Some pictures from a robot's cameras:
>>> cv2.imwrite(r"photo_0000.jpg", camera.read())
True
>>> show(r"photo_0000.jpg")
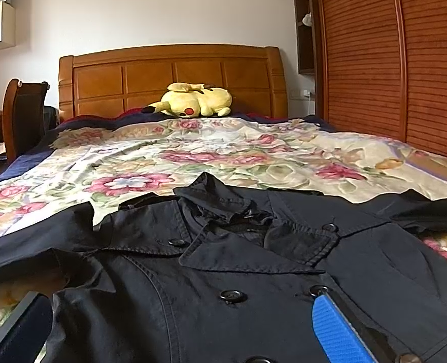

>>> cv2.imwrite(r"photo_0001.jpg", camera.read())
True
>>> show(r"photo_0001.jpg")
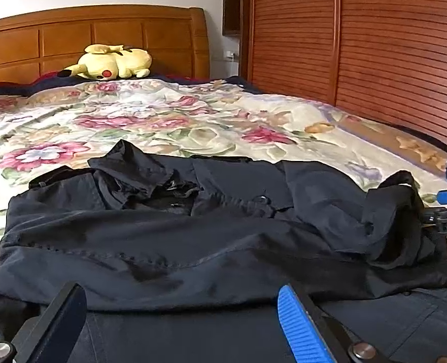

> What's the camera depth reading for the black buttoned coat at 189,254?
29.0 centimeters
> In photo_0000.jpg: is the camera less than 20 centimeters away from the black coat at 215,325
nope
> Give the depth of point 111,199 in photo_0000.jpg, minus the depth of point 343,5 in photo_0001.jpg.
-44.9 centimeters
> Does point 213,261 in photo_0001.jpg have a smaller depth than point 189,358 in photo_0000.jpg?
nope
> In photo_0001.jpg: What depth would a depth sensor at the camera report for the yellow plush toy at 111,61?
141.2 centimeters
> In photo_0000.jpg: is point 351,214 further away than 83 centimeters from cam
nope
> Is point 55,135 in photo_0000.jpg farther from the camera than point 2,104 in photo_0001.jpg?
yep
